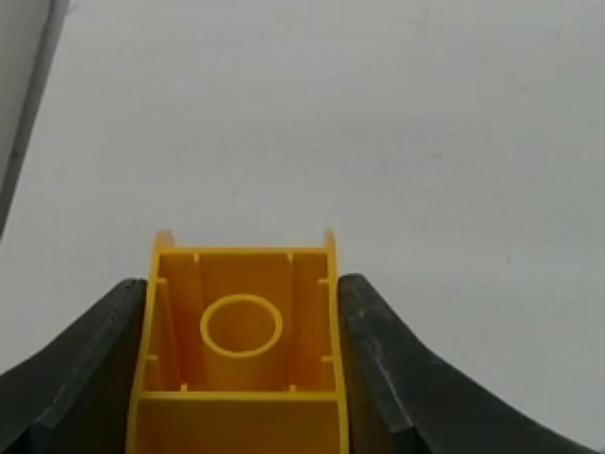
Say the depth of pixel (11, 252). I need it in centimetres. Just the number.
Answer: 70.7
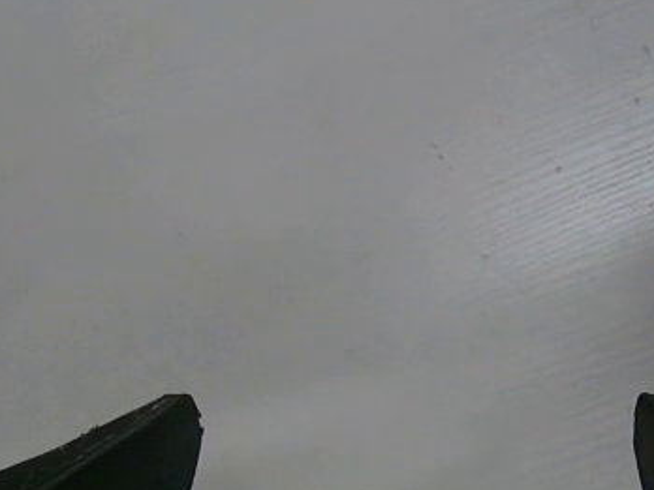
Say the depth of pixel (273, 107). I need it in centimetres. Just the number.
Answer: 29.0
